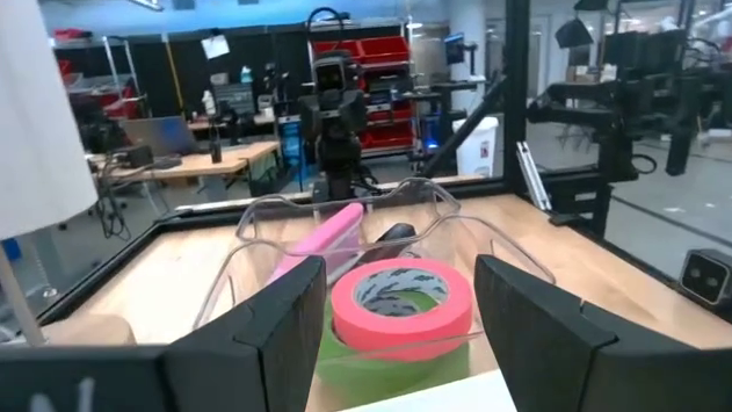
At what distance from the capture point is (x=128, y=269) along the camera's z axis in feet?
1.970

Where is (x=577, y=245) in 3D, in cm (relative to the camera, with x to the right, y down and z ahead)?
(31.6, 5.9, 55.6)

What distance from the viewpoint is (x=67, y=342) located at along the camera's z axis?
14.64 inches

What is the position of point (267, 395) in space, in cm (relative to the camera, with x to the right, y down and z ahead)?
(-1.6, 3.1, 6.1)

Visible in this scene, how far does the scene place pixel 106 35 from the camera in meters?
4.506

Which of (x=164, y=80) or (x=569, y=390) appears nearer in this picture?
(x=569, y=390)

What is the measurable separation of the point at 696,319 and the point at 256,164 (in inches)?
76.85

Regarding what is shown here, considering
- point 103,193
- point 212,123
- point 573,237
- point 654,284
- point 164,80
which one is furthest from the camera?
point 164,80

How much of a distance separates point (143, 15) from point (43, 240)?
129.18 inches

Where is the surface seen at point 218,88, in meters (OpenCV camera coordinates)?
(-1.757, -1.398, 4.492)

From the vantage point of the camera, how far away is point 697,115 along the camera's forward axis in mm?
673

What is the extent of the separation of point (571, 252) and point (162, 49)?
522.2 cm

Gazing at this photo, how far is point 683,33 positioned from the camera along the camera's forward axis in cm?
69.0

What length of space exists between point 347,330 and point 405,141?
16.730 feet

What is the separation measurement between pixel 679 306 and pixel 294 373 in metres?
0.477

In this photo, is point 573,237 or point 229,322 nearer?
point 229,322

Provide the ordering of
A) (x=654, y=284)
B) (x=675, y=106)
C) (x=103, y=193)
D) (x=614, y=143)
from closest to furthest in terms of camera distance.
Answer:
(x=654, y=284) < (x=675, y=106) < (x=614, y=143) < (x=103, y=193)

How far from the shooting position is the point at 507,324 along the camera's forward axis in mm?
86

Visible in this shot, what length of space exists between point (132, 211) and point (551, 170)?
92.10 inches

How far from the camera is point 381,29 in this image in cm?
468.6

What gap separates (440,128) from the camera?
4.818 metres

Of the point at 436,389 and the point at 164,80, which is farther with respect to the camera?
the point at 164,80

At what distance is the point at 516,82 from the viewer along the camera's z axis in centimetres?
71.6
